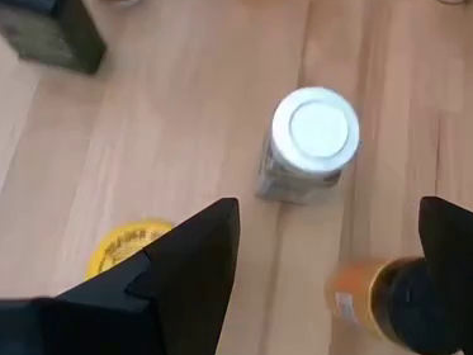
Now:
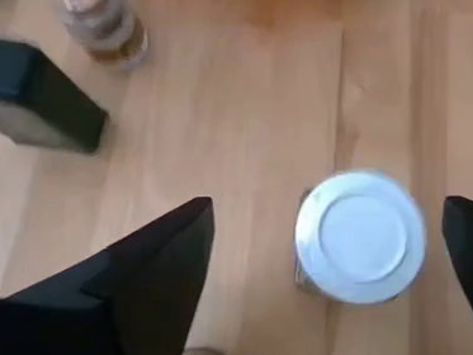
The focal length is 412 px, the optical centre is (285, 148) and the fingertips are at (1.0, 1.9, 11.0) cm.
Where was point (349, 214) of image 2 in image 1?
[310, 115]
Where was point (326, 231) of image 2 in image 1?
[294, 124]
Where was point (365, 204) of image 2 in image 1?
[322, 109]
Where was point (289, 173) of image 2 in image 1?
[259, 107]
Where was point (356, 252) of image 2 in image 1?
[313, 139]
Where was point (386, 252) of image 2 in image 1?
[333, 140]
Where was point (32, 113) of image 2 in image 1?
[56, 27]
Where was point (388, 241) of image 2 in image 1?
[336, 133]
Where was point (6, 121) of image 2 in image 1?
[27, 33]
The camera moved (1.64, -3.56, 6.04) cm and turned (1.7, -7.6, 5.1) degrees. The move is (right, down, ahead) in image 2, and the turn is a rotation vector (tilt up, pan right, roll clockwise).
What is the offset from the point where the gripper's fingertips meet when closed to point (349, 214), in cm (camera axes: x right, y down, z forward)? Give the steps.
In image 1: (310, 115)
Lens distortion: small
Corrected for the turn = (310, 115) rotated by (-1.7, 7.6, -5.1) degrees = (363, 122)
Shift in y = 122 - 214 = -92 px
Pixels from centre = 122 - 148 = -26 px
Depth = (focal length × move down - pixels from centre × move ahead) / shift = (412 × (-3.56) - (-26) × 6.04) / (-92) = (-1466.72 - (-157.04)) / (-92) = -1309.68 / (-92) = 14.2 cm
Right of the camera = (x - centre x) × depth / focal length = (349 - 285) × 14.2 / 412 = 2.2 cm
Down from the camera = (y - centre y) × depth / focal length = (214 - 148) × 14.2 / 412 = 2.3 cm
From the fingertips = (right, down, depth) - fingertips = (2.2, 2.3, 14.2) - (1.0, 1.9, 11.0) = (1.2, 0.4, 3.2) cm
If I closed now, would that point be between the fingertips? no
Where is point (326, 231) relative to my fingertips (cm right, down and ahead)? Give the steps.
In image 1: (294, 124)
Lens distortion: small
Corrected for the turn = (294, 124) rotated by (-1.7, 7.6, -5.1) degrees = (347, 133)
Shift in y = 133 - 231 = -98 px
Pixels from centre = 133 - 148 = -15 px
Depth = (focal length × move down - pixels from centre × move ahead) / shift = (412 × (-3.56) - (-15) × 6.04) / (-98) = (-1466.72 - (-90.6)) / (-98) = -1376.12 / (-98) = 14.0 cm
Right of the camera = (x - centre x) × depth / focal length = (326 - 285) × 14.0 / 412 = 1.4 cm
Down from the camera = (y - centre y) × depth / focal length = (231 - 148) × 14.0 / 412 = 2.8 cm
From the fingertips = (right, down, depth) - fingertips = (1.4, 2.8, 14.0) - (1.0, 1.9, 11.0) = (0.4, 0.9, 3.0) cm
If I closed now, would that point be between the fingertips? no
